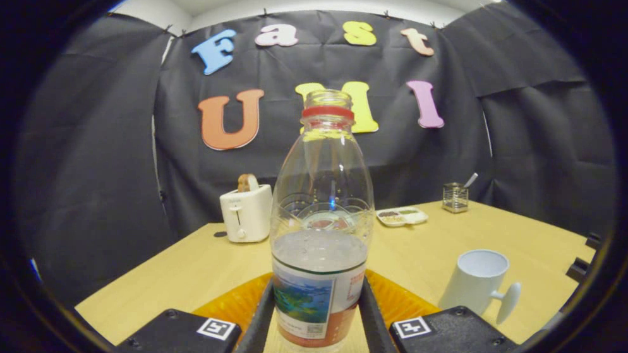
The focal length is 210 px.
### Tell me which of point (376, 292) and point (273, 122) is more distant from the lens.
Point (273, 122).

### Compute the depth of point (408, 76) in camera coordinates.
87.1 centimetres.

### What's the spatial distance between point (276, 82) and point (273, 122)?
23.4 centimetres.

### Now find how far point (376, 292) is from point (268, 54).
112.3 centimetres.

